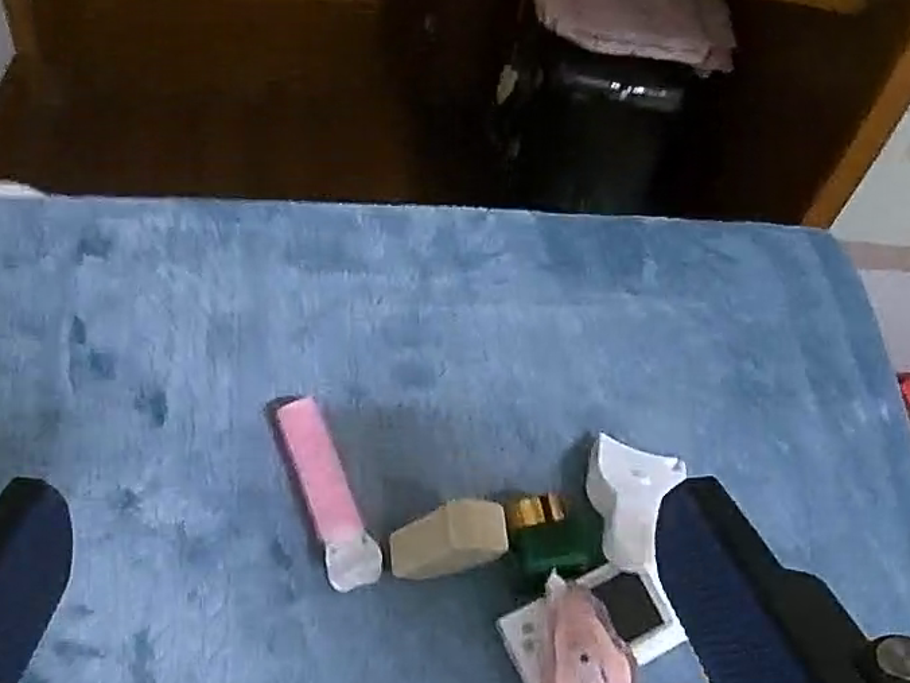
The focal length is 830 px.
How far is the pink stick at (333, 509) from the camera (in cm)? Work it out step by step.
True size ≈ 10.4 cm
Endpoints: (292, 398), (362, 586)
Size in pixels = √((362 - 292)² + (586 - 398)²) = 201 px
Distance = focal length · true size / size in pixels = 830 · 10.4 / 201 = 42.9 cm
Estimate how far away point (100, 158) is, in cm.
143.0
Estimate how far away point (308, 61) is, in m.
1.503
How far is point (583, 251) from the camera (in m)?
0.514
